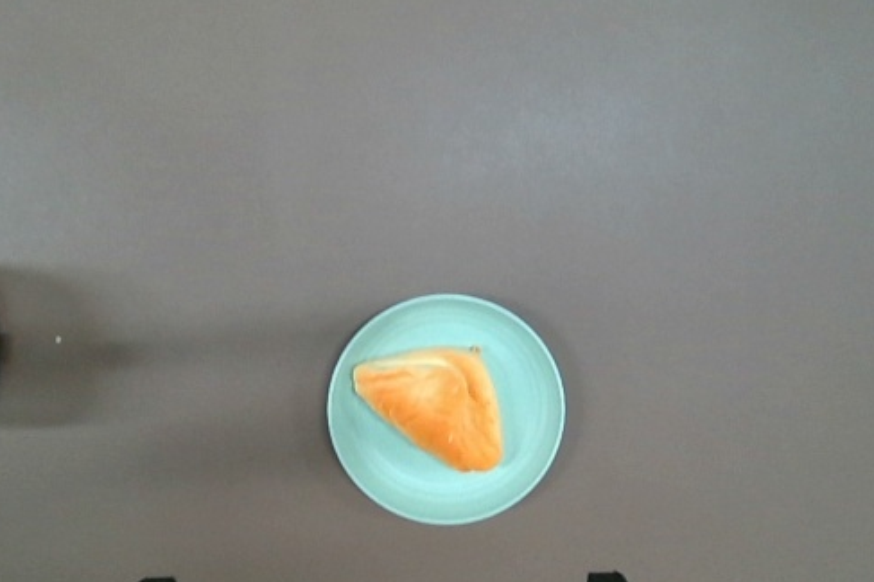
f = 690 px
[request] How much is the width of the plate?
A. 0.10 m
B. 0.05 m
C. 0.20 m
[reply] C. 0.20 m
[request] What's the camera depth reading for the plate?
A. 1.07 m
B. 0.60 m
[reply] B. 0.60 m
